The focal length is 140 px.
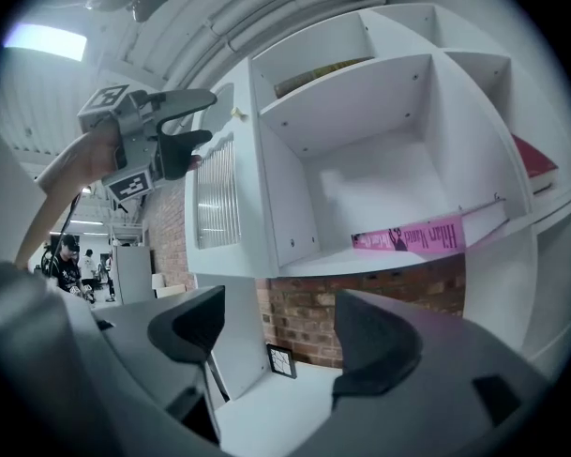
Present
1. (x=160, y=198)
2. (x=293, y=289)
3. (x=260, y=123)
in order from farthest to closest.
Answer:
(x=160, y=198)
(x=293, y=289)
(x=260, y=123)

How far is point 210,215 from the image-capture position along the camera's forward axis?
1.004ft

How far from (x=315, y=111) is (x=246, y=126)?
0.156 metres

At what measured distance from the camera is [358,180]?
0.375 m

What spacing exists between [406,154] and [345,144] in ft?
0.602

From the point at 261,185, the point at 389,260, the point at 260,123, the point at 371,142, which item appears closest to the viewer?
the point at 389,260

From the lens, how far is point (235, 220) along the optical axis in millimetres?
258

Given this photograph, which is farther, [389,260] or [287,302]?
[287,302]

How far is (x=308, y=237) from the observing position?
350 mm

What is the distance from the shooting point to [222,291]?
3.34 inches

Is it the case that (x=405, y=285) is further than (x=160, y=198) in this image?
No

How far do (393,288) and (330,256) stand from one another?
1.066 ft

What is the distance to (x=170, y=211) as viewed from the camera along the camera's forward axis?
4.148 feet

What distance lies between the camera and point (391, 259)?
147mm

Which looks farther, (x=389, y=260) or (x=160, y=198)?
(x=160, y=198)

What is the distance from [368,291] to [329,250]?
21.4cm

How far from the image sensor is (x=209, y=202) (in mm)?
309

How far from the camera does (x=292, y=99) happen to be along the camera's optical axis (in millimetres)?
217

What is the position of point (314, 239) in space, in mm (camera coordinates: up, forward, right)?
(-32, 396, 82)

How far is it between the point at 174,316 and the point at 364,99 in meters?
0.422

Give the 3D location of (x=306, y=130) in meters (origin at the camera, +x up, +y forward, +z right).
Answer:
(0.248, 0.316, 0.055)

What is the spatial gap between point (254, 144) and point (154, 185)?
17.6 centimetres

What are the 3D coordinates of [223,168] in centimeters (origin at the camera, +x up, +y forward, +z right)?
(13.3, 28.4, -13.7)
